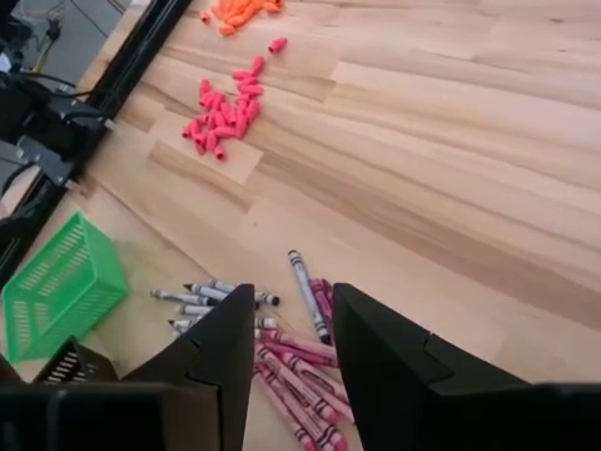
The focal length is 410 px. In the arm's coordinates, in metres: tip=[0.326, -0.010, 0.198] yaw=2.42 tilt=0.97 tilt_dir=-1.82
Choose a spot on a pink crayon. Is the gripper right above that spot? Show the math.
Pink crayon: at (302, 434)
Where the gripper would land: (450, 376)
Gap right in the picture ≈ -0.106 m
Gap up in the picture ≈ -0.034 m
Picture right, in the arm's axes = (cos(yaw), sin(yaw)) = (cos(2.42), sin(2.42)) = (-0.751, 0.661)
Picture up, in the arm's axes = (-sin(yaw), cos(yaw)) = (-0.661, -0.751)
Move = gap right * picture right + gap up * picture up = -0.106 * (-0.751, 0.661) + (-0.034) * (-0.661, -0.751) = (0.102, -0.045) m
New position = tip + move = (0.326, -0.010) + (0.102, -0.045) = (0.428, -0.055) m
Length of the move = sqrt(0.102^2 + (-0.045)^2) = 0.111 m
Lined up (within 0.02 m)? 0.111 >= 0.02, so no
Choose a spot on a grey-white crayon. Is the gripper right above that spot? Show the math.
Grey-white crayon: at (296, 261)
Where the gripper would land: (450, 376)
Gap right in the picture ≈ -0.106 m
Gap up in the picture ≈ 0.101 m
Picture right, in the arm's axes = (cos(yaw), sin(yaw)) = (cos(2.42), sin(2.42)) = (-0.751, 0.661)
Picture up, in the arm's axes = (-sin(yaw), cos(yaw)) = (-0.661, -0.751)
Move = gap right * picture right + gap up * picture up = -0.106 * (-0.751, 0.661) + 0.101 * (-0.661, -0.751) = (0.013, -0.146) m
New position = tip + move = (0.326, -0.010) + (0.013, -0.146) = (0.339, -0.156) m
Length of the move = sqrt(0.013^2 + (-0.146)^2) = 0.147 m
Lined up (within 0.02 m)? 0.147 >= 0.02, so no
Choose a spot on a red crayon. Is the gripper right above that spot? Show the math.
Red crayon: at (329, 432)
Where the gripper would land: (450, 376)
Gap right in the picture ≈ -0.084 m
Gap up in the picture ≈ -0.034 m
Picture right, in the arm's axes = (cos(yaw), sin(yaw)) = (cos(2.42), sin(2.42)) = (-0.751, 0.661)
Picture up, in the arm's axes = (-sin(yaw), cos(yaw)) = (-0.661, -0.751)
Move = gap right * picture right + gap up * picture up = -0.084 * (-0.751, 0.661) + (-0.034) * (-0.661, -0.751) = (0.086, -0.030) m
New position = tip + move = (0.326, -0.010) + (0.086, -0.030) = (0.412, -0.040) m
Length of the move = sqrt(0.086^2 + (-0.030)^2) = 0.091 m
Lined up (within 0.02 m)? 0.091 >= 0.02, so no
